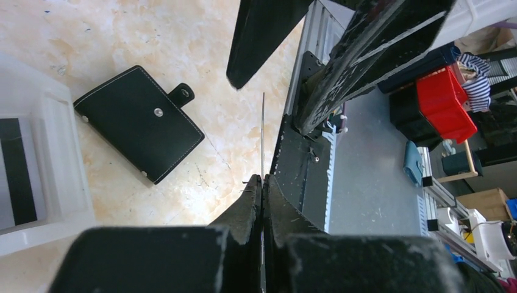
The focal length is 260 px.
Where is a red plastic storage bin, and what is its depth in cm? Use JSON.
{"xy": [442, 96], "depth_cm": 63.5}
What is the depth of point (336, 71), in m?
0.110
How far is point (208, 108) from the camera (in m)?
0.345
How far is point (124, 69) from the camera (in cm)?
28.8
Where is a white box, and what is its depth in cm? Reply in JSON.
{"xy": [35, 97], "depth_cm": 19.5}
